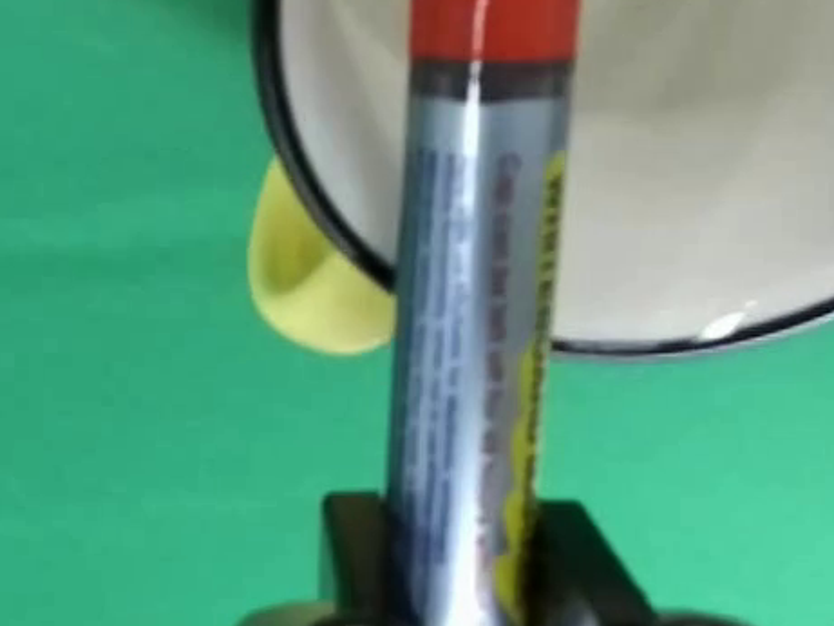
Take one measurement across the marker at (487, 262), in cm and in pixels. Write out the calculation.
Physical size ≈ 1.7 cm
Opposite edges: (396, 255), (553, 267)
Size in pixels = √((553 - 396)² + (267 - 255)²) = 157 px
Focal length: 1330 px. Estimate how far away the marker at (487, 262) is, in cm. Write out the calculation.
Depth = focal length · physical size / size in pixels = 1330 · 1.7 / 157 = 14.4 cm
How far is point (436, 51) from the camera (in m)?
0.134
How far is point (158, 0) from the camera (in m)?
0.236
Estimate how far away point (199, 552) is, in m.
0.372
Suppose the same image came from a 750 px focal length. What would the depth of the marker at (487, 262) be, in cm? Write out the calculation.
Depth = focal length · physical size / size in pixels = 750 · 1.7 / 157 = 8.1 cm
